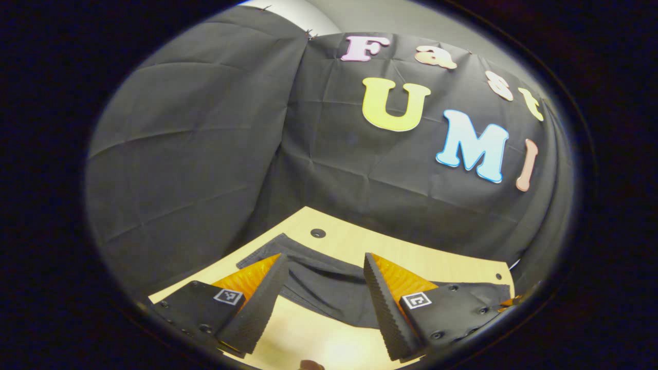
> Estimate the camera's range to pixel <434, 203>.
70.2 centimetres
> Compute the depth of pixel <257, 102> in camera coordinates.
89.0 centimetres
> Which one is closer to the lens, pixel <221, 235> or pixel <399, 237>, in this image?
pixel <399, 237>
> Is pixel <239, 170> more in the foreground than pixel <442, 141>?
no
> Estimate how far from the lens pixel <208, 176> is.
81.8 centimetres
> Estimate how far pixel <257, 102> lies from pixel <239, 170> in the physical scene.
54.8 centimetres
